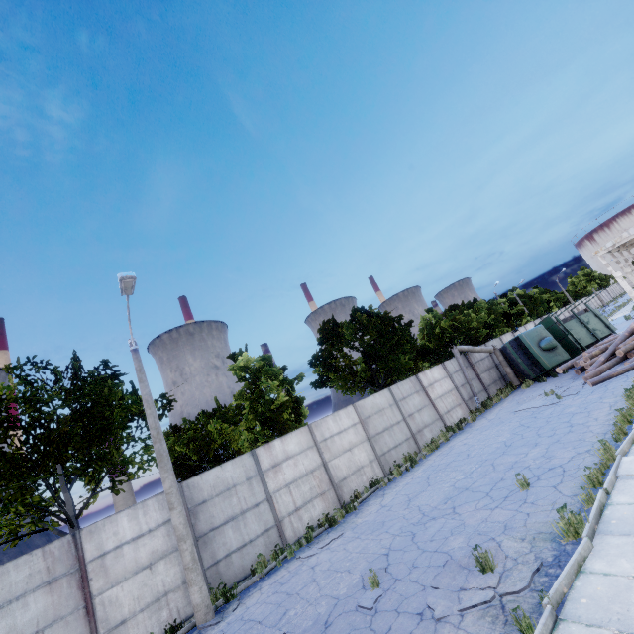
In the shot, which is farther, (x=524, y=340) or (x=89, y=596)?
(x=524, y=340)

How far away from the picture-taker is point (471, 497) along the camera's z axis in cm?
911

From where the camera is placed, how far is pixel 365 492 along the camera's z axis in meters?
14.1

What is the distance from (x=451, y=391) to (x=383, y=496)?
412 inches

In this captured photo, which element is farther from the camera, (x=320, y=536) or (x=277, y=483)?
(x=277, y=483)

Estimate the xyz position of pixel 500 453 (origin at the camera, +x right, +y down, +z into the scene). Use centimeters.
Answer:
(668, 495, 1152)

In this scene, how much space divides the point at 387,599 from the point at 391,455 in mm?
10173

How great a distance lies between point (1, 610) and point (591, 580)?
516 inches

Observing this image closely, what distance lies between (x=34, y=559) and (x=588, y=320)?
108ft

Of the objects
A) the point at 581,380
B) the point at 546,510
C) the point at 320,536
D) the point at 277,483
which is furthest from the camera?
the point at 581,380

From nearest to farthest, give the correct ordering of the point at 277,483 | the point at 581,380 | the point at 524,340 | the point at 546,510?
the point at 546,510 < the point at 277,483 < the point at 581,380 < the point at 524,340

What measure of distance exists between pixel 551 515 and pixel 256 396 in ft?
39.7

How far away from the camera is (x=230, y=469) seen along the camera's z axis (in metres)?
12.2

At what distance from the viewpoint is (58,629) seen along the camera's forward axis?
8.41 metres

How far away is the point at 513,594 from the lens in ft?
16.6

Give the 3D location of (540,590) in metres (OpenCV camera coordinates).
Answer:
(3.24, 3.97, 4.59)

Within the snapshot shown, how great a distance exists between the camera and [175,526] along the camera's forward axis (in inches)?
374

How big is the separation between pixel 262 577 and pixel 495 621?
820cm

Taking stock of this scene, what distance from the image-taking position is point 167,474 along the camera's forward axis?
997 cm

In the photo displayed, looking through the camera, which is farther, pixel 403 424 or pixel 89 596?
pixel 403 424

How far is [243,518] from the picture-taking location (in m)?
11.7

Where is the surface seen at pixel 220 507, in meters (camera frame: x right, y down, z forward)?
(-3.50, 6.90, 11.48)

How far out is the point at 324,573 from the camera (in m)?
8.69
